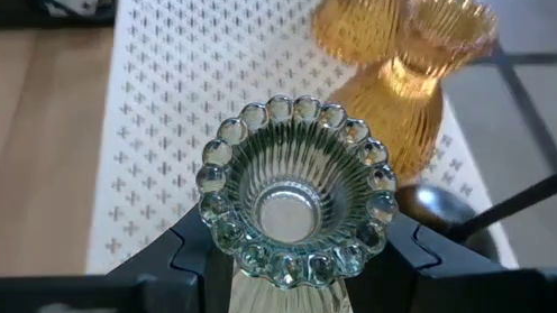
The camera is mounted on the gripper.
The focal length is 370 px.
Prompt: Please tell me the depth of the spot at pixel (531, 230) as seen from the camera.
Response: 1310 millimeters.

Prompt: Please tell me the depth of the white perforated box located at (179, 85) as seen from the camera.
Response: 221 millimeters.

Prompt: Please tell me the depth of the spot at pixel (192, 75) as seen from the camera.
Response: 225 millimeters.

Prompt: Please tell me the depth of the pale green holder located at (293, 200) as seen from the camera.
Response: 84 millimeters.

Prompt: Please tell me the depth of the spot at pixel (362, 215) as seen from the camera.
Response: 71 millimeters.

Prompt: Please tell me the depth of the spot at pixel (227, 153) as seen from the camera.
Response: 73 millimeters.

